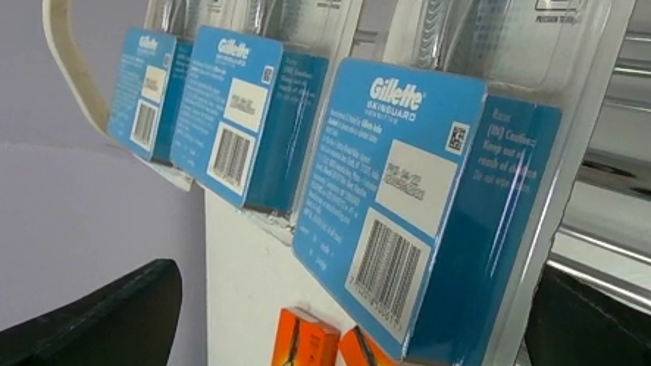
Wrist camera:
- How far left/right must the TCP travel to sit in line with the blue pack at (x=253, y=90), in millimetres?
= left 38
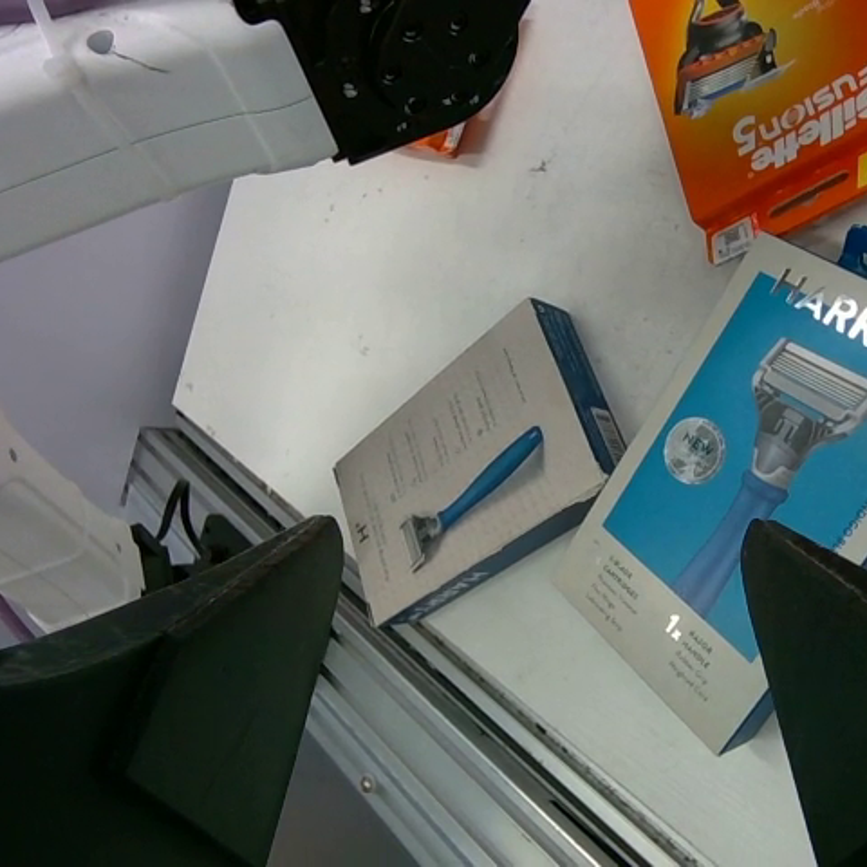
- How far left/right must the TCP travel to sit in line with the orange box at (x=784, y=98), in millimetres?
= right 109
